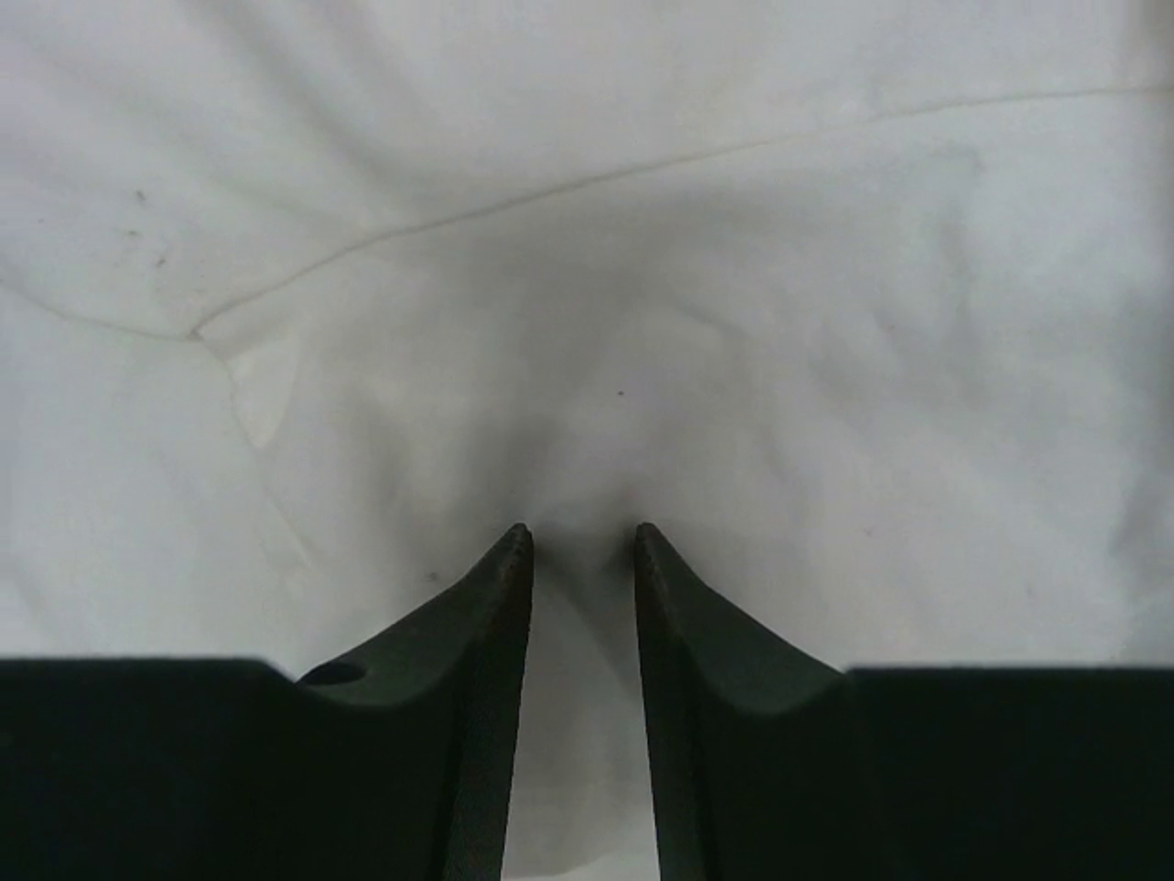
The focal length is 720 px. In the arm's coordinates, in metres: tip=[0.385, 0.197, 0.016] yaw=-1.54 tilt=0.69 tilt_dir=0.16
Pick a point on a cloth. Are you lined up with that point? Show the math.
Cloth: at (797, 283)
Where the gripper would land if lowered vertically: (583, 535)
Gap right in the image ≈ 0.041 m
Gap up in the image ≈ 0.052 m
Image right, in the arm's axes = (cos(yaw), sin(yaw)) = (cos(-1.54), sin(-1.54)) = (0.031, -1.000)
Image up, in the arm's axes = (-sin(yaw), cos(yaw)) = (1.000, 0.031)
Move = gap right * image right + gap up * image up = 0.041 * (0.031, -1.000) + 0.052 * (1.000, 0.031) = (0.053, -0.039) m
Goal = tip + move = (0.385, 0.197) + (0.053, -0.039) = (0.438, 0.158) m
Length of the move = sqrt(0.053^2 + (-0.039)^2) = 0.066 m
Lined up (within 0.02 m)? 0.066 >= 0.02, so no
